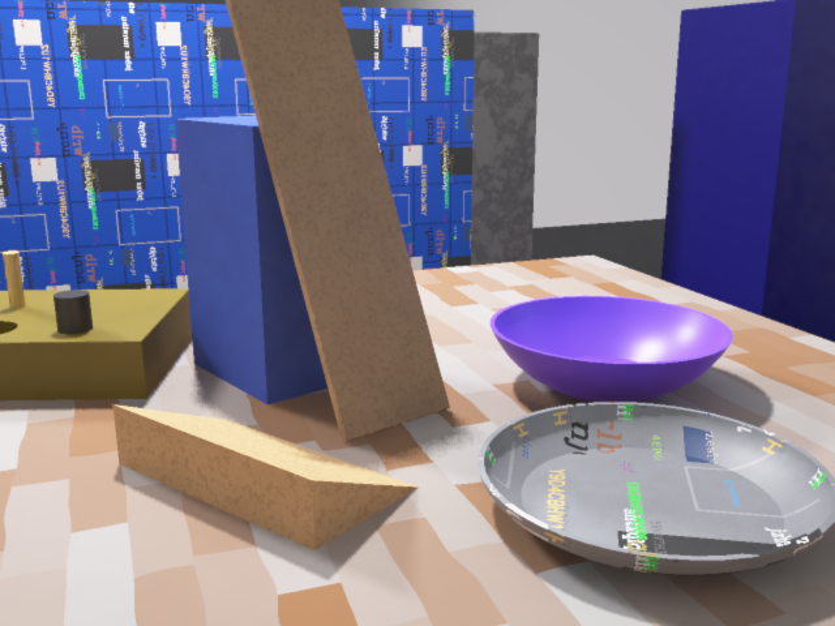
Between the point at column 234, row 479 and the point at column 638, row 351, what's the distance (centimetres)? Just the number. 29.9
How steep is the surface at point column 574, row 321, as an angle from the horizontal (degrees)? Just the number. 52
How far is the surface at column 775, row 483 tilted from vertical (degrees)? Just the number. 57
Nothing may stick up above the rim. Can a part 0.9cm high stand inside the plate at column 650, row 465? yep
